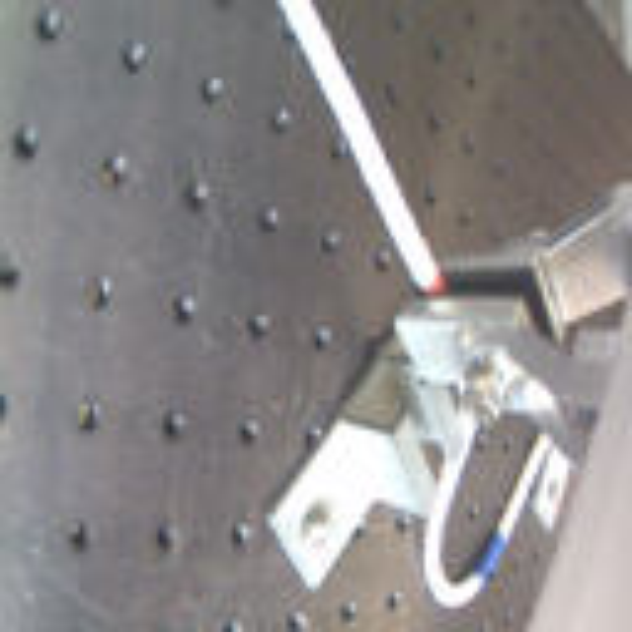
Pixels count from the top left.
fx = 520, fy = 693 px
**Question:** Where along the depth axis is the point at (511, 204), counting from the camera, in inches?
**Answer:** approx. 9.5 inches

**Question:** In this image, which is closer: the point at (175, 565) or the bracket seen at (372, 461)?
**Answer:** the point at (175, 565)

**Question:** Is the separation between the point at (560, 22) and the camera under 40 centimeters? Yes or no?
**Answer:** yes

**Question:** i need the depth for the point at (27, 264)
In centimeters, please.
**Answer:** approx. 11.4 centimeters

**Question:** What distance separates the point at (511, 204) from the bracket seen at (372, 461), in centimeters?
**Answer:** approx. 13.1 centimeters

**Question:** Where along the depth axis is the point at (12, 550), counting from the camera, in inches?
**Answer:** approx. 4.4 inches

